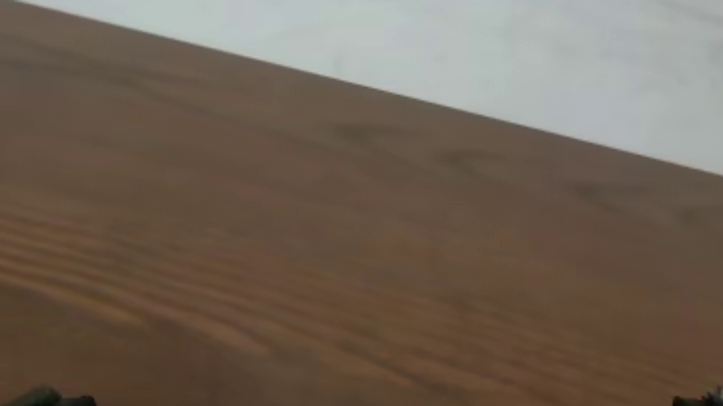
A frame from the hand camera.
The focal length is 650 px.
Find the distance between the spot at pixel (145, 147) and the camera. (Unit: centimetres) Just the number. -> 45.1
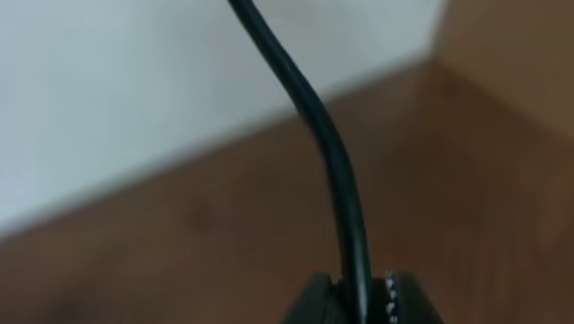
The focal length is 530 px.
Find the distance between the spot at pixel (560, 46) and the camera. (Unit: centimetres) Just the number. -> 73.4
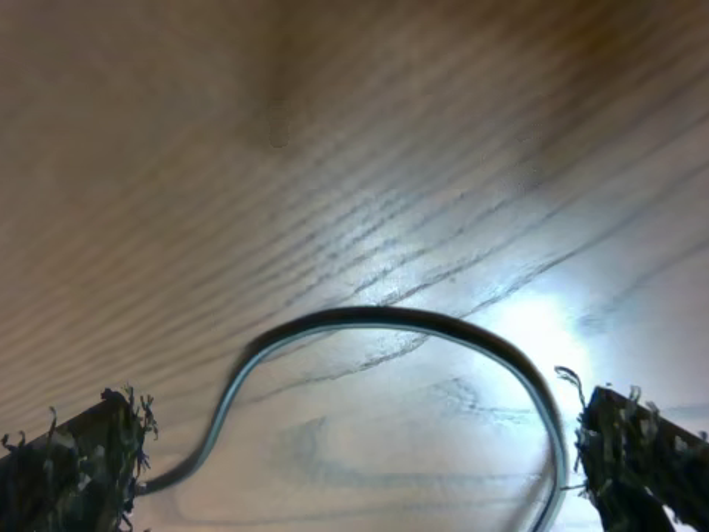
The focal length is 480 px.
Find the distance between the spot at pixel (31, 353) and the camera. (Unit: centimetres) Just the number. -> 20.5
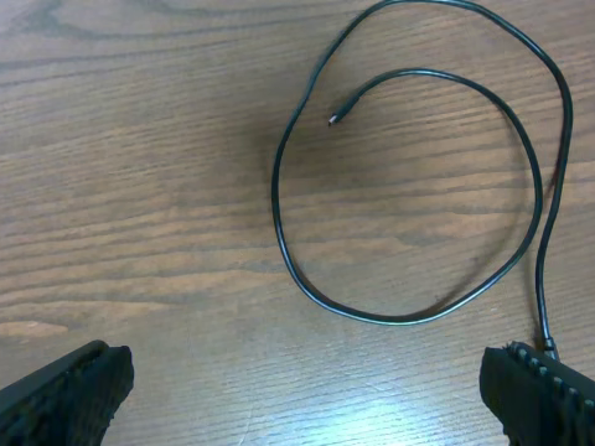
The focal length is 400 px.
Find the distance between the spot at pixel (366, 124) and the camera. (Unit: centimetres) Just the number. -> 29.7
